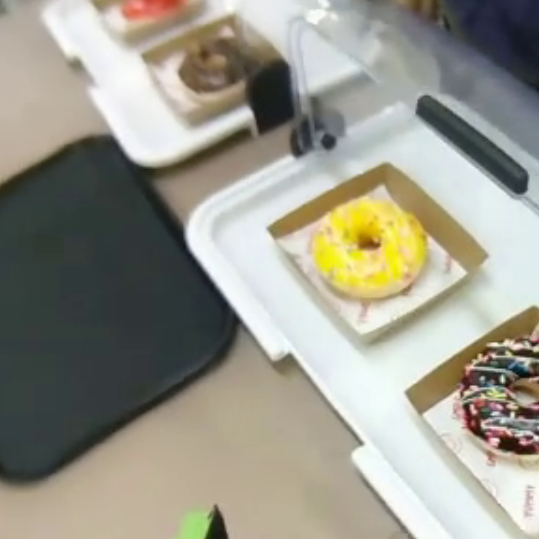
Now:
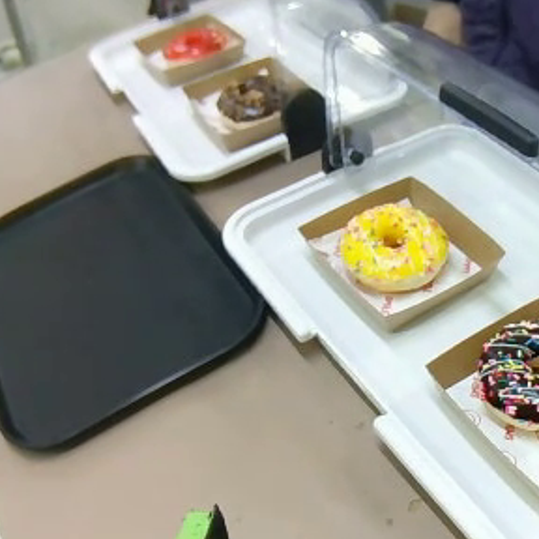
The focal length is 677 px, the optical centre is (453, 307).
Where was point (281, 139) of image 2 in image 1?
[247, 114]
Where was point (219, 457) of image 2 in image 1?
[197, 488]
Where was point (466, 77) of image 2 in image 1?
[446, 79]
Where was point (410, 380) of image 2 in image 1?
[389, 402]
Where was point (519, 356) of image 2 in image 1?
[502, 381]
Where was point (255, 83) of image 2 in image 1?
[218, 47]
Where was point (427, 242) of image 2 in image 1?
[405, 244]
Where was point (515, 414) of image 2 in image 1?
[497, 445]
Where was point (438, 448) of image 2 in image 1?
[419, 477]
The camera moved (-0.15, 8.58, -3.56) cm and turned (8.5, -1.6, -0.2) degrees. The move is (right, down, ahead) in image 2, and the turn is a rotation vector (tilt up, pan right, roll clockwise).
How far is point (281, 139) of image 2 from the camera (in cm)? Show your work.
Same point in image 1: (247, 114)
Lens distortion: too large to triangulate
Estimated depth ≈ 70.9 cm
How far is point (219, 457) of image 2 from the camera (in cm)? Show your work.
Same point in image 1: (197, 488)
Lens distortion: too large to triangulate
Estimated depth ≈ 47.4 cm
